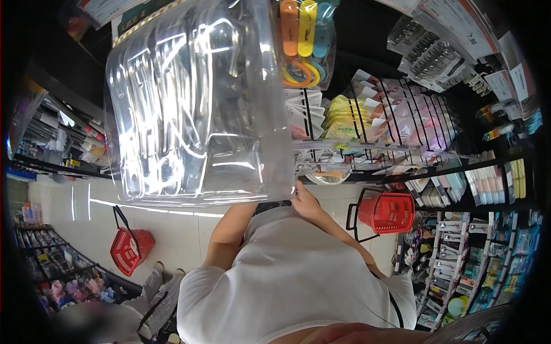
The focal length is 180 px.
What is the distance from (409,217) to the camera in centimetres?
128.2

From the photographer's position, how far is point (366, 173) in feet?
4.451

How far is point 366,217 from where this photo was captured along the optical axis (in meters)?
1.343

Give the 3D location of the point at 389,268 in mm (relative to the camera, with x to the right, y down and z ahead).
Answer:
(1333, 1173, 1568)

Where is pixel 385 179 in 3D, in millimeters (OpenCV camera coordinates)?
(979, 82, 1395)

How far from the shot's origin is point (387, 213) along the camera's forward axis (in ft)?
5.087

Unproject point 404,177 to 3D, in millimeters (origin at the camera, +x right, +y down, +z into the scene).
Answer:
(1114, 64, 1268)

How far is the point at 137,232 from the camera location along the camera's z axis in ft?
3.598

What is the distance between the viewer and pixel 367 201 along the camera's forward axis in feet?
4.379

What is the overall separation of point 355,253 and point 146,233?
1689 mm

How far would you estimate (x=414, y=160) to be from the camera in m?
0.752

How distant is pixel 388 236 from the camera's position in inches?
61.21

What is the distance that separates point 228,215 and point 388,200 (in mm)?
1689

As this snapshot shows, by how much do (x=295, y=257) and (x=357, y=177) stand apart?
131.3 centimetres

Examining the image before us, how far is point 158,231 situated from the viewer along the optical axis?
1382 mm
